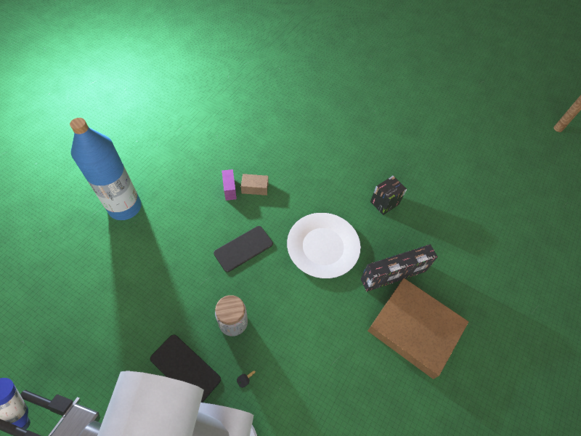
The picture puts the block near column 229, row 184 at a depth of 108.8cm.
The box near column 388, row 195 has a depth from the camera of 105.6cm.
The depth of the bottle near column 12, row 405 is 72.3cm.
